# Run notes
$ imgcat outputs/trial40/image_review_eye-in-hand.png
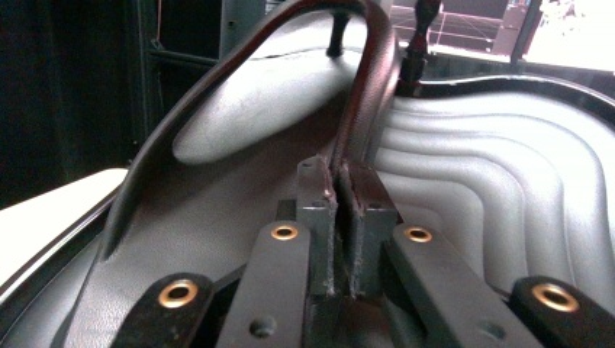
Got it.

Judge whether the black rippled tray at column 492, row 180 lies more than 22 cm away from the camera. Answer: no
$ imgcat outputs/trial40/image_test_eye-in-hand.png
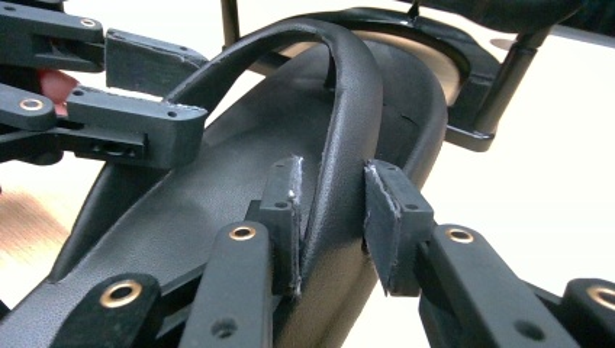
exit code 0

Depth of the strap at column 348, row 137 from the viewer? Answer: about 9.0 cm
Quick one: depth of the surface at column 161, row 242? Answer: about 12.1 cm
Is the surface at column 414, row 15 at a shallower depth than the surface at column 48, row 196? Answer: no
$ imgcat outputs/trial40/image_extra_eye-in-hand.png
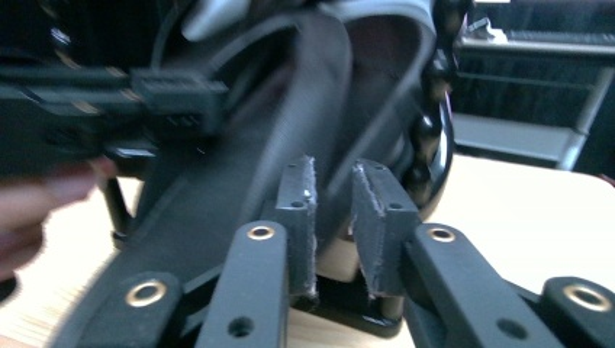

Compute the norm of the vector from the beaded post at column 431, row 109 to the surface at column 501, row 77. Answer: about 169.3 cm
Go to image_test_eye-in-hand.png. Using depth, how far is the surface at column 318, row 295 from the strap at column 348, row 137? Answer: about 4.3 cm
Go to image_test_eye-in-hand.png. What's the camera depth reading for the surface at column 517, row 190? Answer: about 21.5 cm
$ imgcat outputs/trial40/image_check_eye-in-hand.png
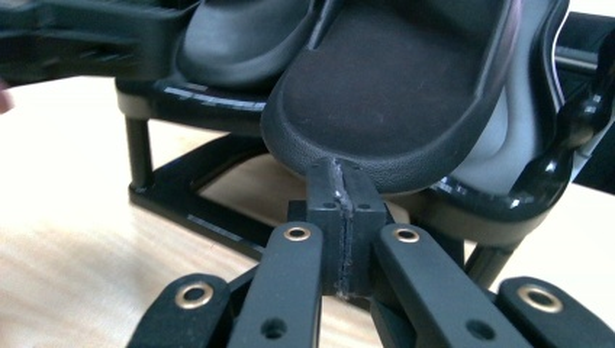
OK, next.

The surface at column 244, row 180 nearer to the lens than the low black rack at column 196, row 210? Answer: no
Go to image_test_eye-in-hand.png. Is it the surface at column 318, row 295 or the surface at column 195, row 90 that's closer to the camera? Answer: the surface at column 318, row 295
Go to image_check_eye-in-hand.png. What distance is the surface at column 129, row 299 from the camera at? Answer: about 18.6 cm
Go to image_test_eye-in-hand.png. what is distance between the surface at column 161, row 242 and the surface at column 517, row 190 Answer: about 22.1 cm
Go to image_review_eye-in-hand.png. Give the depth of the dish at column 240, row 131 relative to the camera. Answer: about 16.0 cm
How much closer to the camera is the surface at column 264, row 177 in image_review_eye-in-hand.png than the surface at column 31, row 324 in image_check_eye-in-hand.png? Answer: 2.7 cm
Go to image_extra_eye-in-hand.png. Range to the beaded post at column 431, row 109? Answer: about 14.9 cm
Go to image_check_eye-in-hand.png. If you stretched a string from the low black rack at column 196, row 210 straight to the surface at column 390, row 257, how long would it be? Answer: about 20.6 cm
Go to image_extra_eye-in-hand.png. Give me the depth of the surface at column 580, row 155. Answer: about 148.1 cm
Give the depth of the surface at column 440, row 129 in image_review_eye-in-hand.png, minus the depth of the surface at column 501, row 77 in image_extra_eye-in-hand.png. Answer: -133.1 cm
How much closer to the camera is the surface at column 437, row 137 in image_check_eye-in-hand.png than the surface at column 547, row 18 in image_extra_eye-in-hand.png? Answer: 116.7 cm
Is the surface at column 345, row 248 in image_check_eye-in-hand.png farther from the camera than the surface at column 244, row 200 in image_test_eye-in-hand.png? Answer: no
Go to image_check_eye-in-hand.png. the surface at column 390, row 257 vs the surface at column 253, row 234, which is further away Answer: the surface at column 253, row 234
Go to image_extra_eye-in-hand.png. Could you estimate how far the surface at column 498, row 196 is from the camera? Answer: about 39.1 cm
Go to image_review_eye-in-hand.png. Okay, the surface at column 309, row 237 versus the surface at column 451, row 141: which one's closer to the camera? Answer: the surface at column 309, row 237
